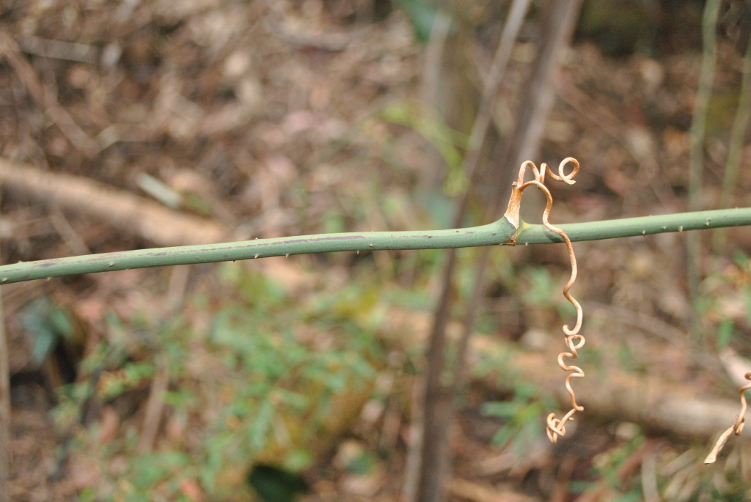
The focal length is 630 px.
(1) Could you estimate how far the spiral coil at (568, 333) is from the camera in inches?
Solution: 7.3 inches
